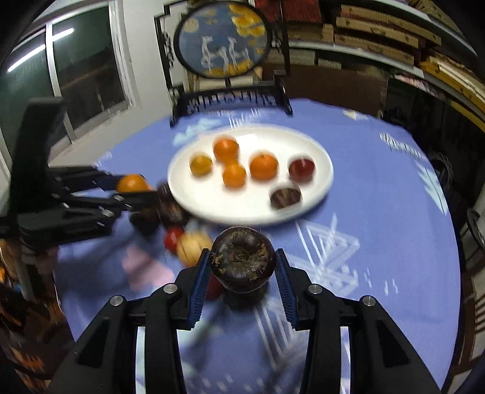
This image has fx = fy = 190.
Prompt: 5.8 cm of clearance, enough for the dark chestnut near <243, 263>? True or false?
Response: true

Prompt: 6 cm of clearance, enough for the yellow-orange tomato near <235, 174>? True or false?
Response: true

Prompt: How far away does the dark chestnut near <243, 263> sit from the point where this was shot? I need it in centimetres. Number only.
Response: 10.6

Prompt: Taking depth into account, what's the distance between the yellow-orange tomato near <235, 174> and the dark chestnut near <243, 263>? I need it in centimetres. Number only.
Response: 16.7

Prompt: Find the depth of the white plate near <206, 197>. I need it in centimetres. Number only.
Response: 26.5

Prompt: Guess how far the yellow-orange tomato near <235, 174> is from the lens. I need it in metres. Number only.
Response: 0.254

